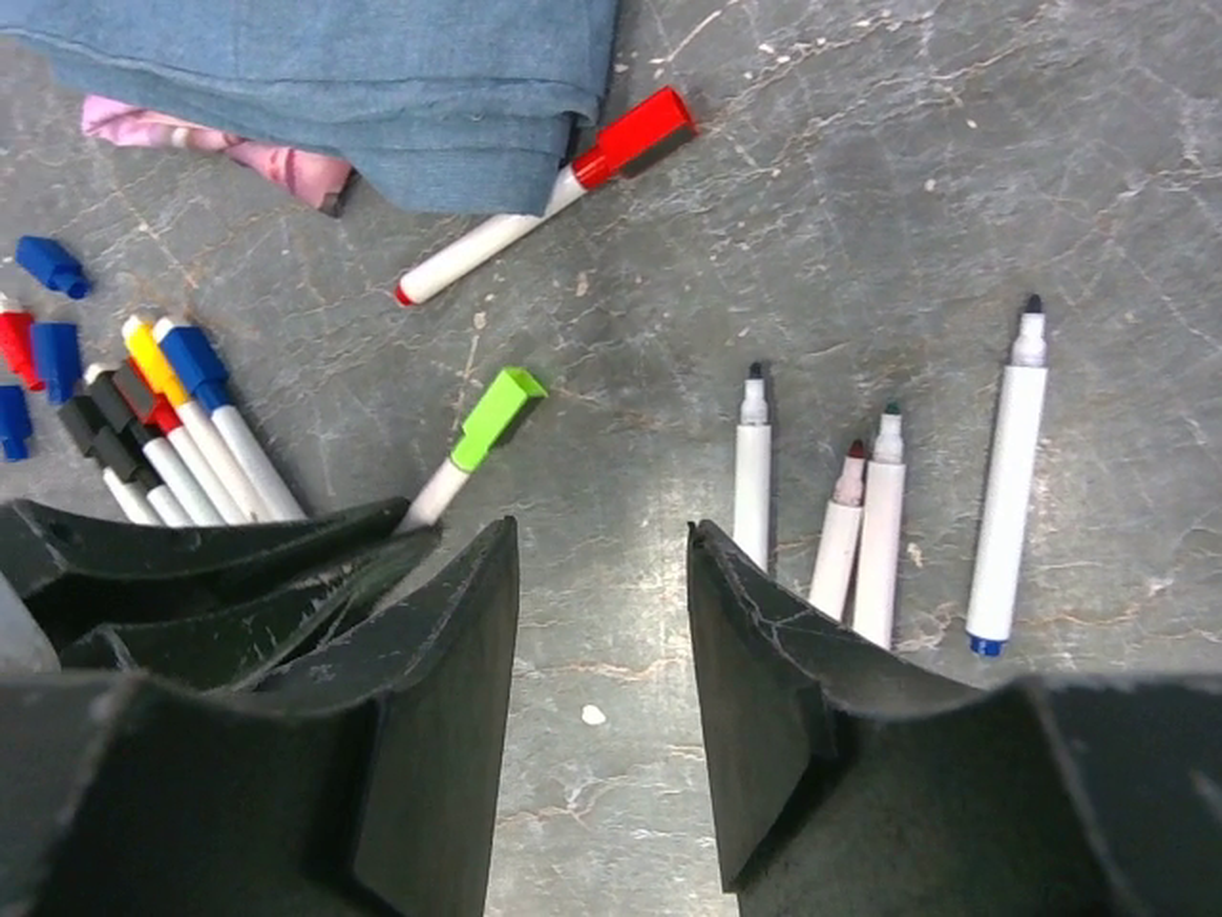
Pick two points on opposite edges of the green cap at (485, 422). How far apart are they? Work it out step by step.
Real span ≈ 3.6 cm
Edges: (451, 459), (530, 376)
Apparent span = √((530 − 451)² + (459 − 376)²) = 115 px
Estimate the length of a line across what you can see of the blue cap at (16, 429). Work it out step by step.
Real span ≈ 3.2 cm
Edges: (16, 386), (16, 459)
Apparent span = 459 − 386 = 73 px
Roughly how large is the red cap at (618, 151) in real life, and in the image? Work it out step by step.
Real span ≈ 3.4 cm
Edges: (579, 178), (687, 106)
Apparent span = √((687 − 579)² + (178 − 106)²) = 130 px
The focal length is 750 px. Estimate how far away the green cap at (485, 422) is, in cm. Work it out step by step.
Depth = focal length × real span ÷ apparent span = 750 × 3.6 ÷ 115 = 23.5 cm
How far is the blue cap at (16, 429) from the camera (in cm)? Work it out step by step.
Depth = focal length × real span ÷ apparent span = 750 × 3.2 ÷ 73 = 32.9 cm
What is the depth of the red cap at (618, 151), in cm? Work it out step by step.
Depth = focal length × real span ÷ apparent span = 750 × 3.4 ÷ 130 = 19.6 cm
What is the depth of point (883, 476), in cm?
18.7
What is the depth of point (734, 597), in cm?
10.2
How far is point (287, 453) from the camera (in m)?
0.272
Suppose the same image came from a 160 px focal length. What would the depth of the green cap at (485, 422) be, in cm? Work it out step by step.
Depth = focal length × real span ÷ apparent span = 160 × 3.6 ÷ 115 = 5.0 cm
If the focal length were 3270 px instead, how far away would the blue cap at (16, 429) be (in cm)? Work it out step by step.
Depth = focal length × real span ÷ apparent span = 3270 × 3.2 ÷ 73 = 143.3 cm
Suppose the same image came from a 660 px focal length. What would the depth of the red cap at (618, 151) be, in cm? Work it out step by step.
Depth = focal length × real span ÷ apparent span = 660 × 3.4 ÷ 130 = 17.3 cm
